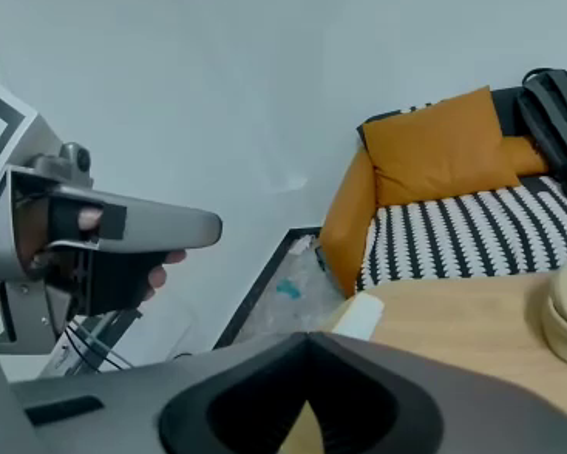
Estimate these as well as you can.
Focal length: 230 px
depth from camera for point 268,291
I need it in centimeters.
137.1cm.
How far is point 502,125 from point 268,291 in centimeters?
142.5cm.
Depth to point 203,258, please. I need it in centimeters.
108.5cm.
